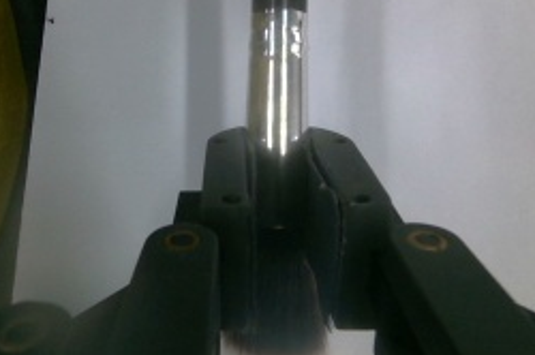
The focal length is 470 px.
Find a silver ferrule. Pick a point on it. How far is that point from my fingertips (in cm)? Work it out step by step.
Where the fingertips would meet: at (271, 164), depth ≈ 11.2 cm
Silver ferrule: at (277, 112), depth ≈ 8.6 cm
Forward = object depth - fingertip depth = 8.6 - 11.2 = -2.6 cm
Right of the fingertips ≈ -0.1 cm
Down from the fingertips ≈ -1.1 cm
Straight-line distance = sqrt(forward^2 + right^2 + down^2) = sqrt((-2.6)^2 + (-0.1)^2 + (-1.1)^2) = 2.8 cm
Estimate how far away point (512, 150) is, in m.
0.162
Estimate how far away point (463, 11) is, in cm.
16.6
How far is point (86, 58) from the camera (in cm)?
16.1
